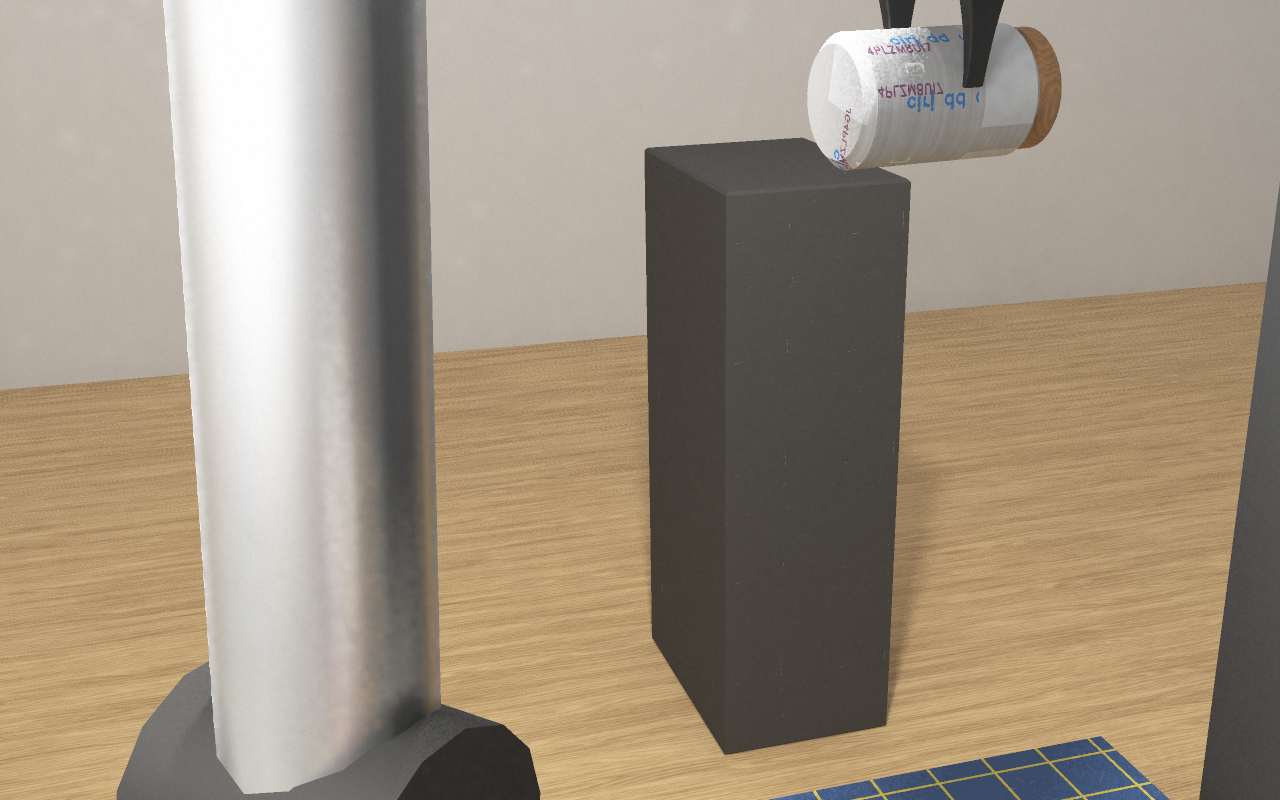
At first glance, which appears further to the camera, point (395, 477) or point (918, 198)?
point (918, 198)

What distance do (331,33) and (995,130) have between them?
0.53 metres

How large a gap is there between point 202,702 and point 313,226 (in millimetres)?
173

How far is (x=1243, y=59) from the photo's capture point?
3.98 m

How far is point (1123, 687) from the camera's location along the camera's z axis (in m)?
2.11

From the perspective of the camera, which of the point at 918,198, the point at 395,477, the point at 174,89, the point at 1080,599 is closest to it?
the point at 174,89

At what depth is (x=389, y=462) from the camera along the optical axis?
41.8 cm

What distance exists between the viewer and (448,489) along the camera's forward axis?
2.85 m

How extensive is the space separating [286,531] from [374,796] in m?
0.08

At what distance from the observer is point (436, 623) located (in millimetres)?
458

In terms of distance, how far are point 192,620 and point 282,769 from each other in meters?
2.04

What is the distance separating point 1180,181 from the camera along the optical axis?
405.4 cm

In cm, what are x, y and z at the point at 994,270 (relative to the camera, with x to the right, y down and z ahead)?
(98.1, -35.8, 400.7)

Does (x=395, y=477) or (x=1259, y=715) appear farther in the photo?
(x=1259, y=715)

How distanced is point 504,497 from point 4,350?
1.44m

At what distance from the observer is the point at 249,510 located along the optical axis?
41.2cm

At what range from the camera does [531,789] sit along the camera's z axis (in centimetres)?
48.4

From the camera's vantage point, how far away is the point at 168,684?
2.16 metres

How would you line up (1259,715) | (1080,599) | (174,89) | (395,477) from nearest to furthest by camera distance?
1. (174,89)
2. (395,477)
3. (1259,715)
4. (1080,599)

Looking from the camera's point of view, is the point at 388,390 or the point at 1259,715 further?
the point at 1259,715

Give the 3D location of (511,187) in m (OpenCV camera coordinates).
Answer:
(-0.321, -0.531, 3.617)

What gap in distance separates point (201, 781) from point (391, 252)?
179mm

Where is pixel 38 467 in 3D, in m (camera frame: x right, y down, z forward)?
(-1.247, 0.140, 3.003)
